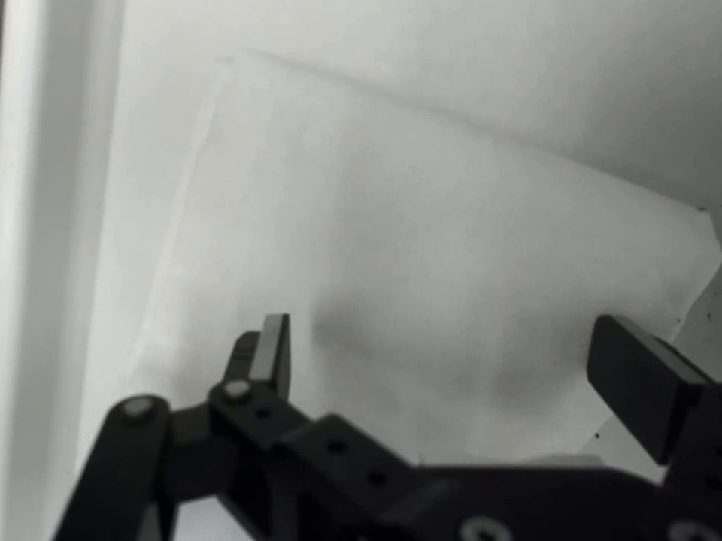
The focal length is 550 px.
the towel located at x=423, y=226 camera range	17cm
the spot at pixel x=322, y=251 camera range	17cm
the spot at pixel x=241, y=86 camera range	17cm
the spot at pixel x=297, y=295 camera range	18cm
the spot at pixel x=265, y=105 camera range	17cm
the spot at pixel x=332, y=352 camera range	18cm
